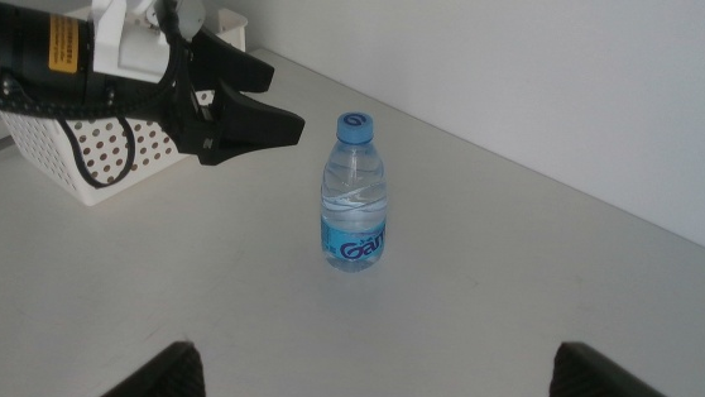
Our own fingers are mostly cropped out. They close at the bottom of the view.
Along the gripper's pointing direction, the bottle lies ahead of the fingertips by 15.4 inches.
